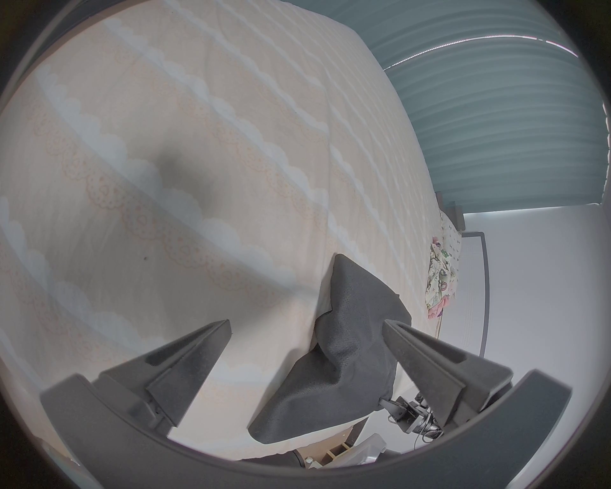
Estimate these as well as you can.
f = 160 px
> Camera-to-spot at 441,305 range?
57.7 cm
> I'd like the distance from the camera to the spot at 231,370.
9.0 cm
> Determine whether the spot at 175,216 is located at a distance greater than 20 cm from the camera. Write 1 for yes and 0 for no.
0
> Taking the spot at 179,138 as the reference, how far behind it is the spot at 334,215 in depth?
9.4 cm
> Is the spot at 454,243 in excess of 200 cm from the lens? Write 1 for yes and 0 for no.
0
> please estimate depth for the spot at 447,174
124.5 cm
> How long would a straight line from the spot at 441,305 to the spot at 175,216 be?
89.4 cm
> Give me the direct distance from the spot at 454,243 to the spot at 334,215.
167.8 cm
